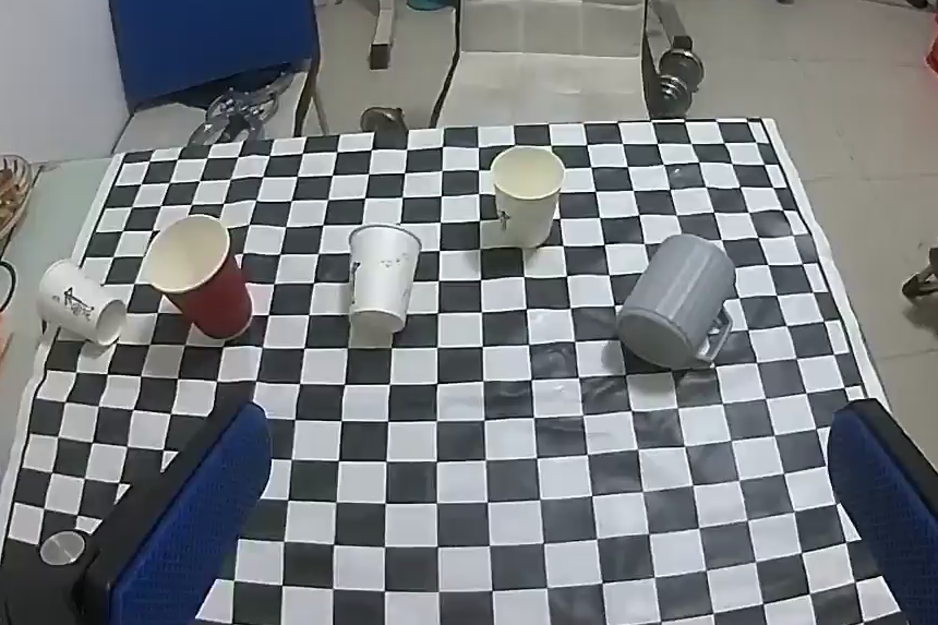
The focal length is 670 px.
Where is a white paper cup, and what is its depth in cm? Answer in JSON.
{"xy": [526, 177], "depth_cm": 67.2}
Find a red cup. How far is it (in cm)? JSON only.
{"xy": [192, 265], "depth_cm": 56.3}
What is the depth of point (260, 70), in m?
1.383
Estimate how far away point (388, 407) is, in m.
0.592
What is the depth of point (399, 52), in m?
2.170
